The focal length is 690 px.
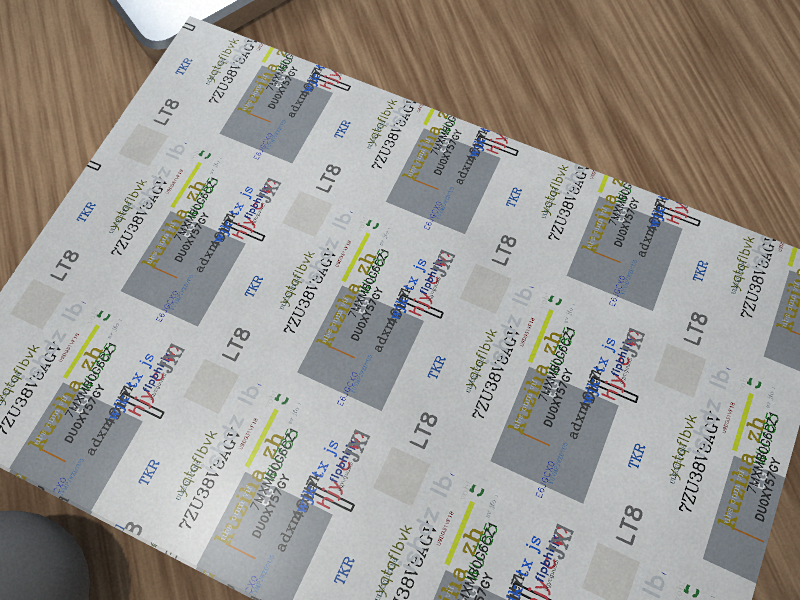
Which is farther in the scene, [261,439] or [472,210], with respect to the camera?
[472,210]

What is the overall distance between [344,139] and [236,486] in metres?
0.10

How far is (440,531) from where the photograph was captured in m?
0.17

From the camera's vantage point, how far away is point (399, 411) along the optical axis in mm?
183

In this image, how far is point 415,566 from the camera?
170 mm

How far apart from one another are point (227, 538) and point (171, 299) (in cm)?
6.7

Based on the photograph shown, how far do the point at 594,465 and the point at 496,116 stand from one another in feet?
0.42

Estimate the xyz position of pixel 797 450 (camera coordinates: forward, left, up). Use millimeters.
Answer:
(207, -119, -45)

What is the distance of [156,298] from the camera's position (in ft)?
0.64

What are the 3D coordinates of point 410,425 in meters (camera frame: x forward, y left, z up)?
(0.182, -0.003, -0.033)

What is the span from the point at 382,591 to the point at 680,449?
8.4 centimetres

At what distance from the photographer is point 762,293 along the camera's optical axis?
19.2 centimetres

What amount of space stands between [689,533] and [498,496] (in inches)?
1.88

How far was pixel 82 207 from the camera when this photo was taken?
0.20m

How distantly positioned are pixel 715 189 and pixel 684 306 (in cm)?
6.6

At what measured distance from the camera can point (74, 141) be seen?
246 mm

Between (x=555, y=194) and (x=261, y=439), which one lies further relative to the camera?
(x=555, y=194)

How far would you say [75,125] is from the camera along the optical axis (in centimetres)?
24.8

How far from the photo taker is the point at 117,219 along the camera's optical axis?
203 millimetres

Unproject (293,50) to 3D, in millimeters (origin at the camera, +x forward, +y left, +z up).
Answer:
(258, 40, 93)
